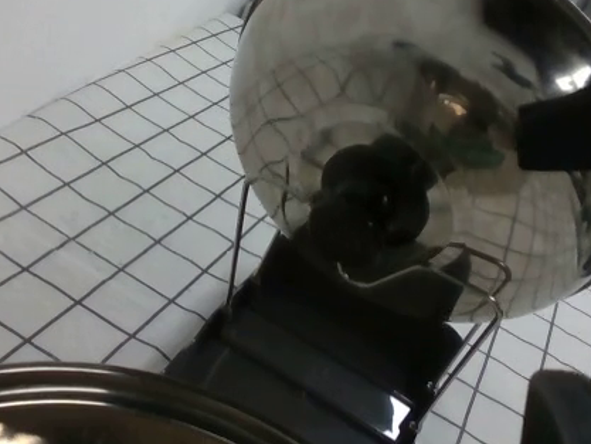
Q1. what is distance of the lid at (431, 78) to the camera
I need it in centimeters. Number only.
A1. 34.6

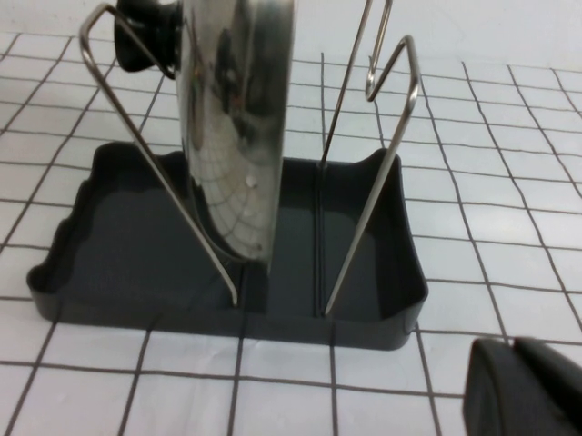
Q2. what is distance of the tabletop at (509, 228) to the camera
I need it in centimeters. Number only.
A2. 40.1

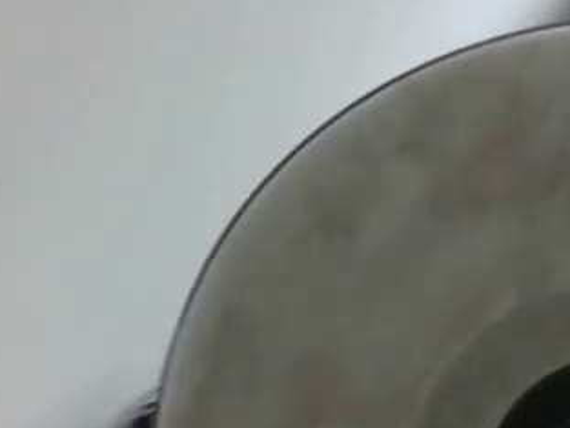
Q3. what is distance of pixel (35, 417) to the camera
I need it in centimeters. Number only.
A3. 76.7

